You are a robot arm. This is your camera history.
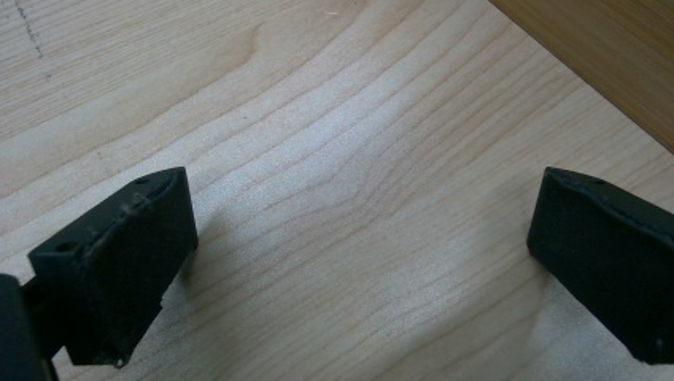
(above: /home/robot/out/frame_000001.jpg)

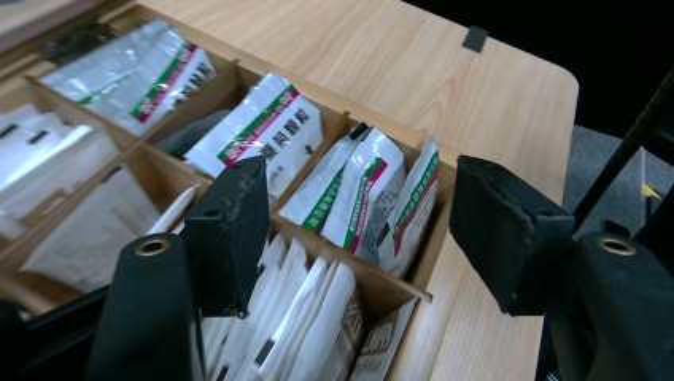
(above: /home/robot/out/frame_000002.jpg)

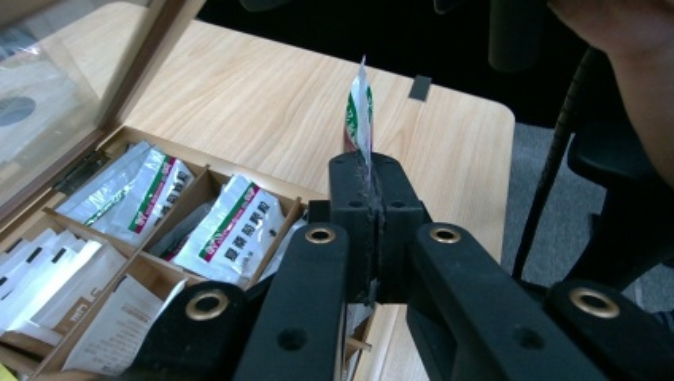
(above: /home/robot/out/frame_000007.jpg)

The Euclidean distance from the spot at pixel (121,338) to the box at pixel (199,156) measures 121 millimeters.
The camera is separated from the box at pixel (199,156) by 241 millimeters.
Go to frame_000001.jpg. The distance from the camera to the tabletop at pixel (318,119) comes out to 110 millimeters.
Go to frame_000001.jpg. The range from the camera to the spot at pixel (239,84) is 115 millimeters.
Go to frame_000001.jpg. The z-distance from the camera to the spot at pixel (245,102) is 112 millimeters.
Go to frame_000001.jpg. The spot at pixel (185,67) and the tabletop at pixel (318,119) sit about 51 millimeters from each other.
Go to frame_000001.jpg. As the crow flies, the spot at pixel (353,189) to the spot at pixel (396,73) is 45 millimeters.
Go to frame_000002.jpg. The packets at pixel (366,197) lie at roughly 163 millimeters from the camera.
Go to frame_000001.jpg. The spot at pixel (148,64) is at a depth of 118 millimeters.
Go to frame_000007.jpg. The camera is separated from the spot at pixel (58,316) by 181 millimeters.
